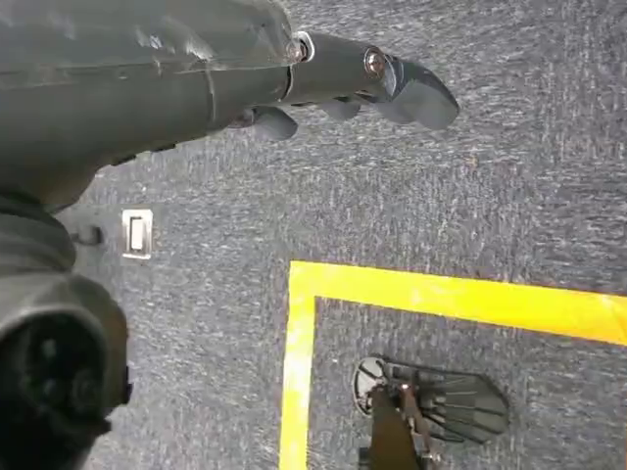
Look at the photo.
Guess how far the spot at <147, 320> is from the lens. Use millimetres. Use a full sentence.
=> In camera coordinates, the spot at <147, 320> has a depth of 1031 millimetres.
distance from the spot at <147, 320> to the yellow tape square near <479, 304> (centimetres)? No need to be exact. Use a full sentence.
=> The distance separating the spot at <147, 320> and the yellow tape square near <479, 304> is roughly 78 centimetres.
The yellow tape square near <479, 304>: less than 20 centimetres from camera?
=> nope
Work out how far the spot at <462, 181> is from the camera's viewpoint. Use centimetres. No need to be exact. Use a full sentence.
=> In camera coordinates, the spot at <462, 181> has a depth of 58 centimetres.
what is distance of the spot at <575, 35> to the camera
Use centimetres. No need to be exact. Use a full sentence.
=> The distance from the camera to the spot at <575, 35> is 50 centimetres.
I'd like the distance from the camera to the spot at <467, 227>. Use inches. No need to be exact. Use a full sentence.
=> The spot at <467, 227> sits 23 inches from the camera.
